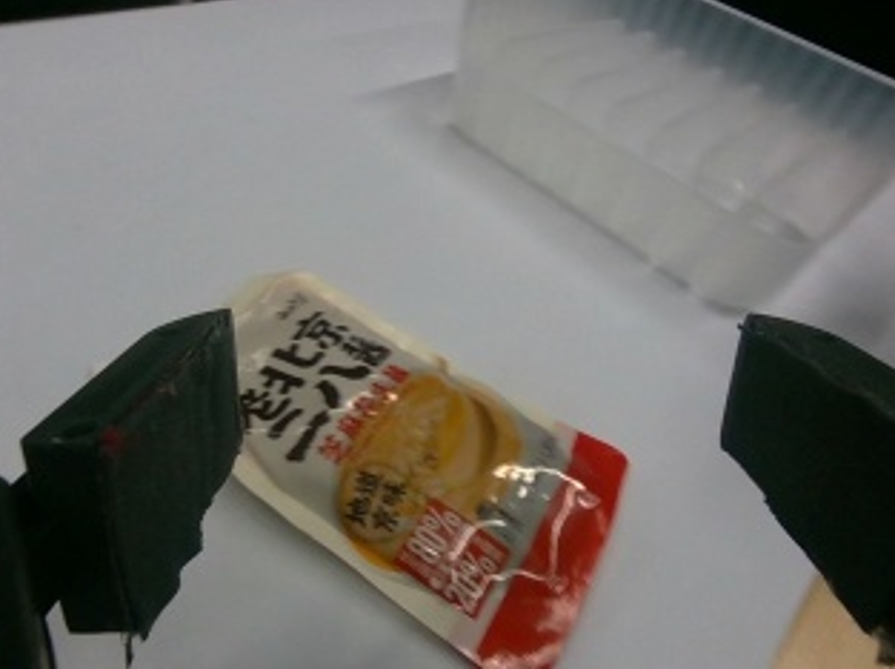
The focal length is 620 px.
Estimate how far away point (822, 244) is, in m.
0.269
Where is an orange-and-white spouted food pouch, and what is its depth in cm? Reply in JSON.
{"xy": [453, 490], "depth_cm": 19.4}
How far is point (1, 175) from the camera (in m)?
0.281
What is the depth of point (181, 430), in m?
0.077
